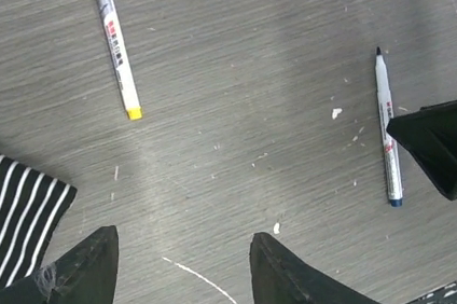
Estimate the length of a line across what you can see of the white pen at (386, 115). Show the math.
Physical span ≈ 13.4 cm
Opposite edges: (380, 48), (396, 206)
Span in pixels = √((396 − 380)² + (206 − 48)²) = 159 px
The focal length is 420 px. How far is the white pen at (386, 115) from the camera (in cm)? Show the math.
Distance = focal length × physical span ÷ span in pixels = 420 × 13.4 ÷ 159 = 35.4 cm
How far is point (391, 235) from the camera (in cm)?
37.5
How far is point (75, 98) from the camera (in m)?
0.30
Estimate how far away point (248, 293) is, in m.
0.35
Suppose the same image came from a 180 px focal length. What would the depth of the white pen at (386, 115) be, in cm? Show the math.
Distance = focal length × physical span ÷ span in pixels = 180 × 13.4 ÷ 159 = 15.2 cm
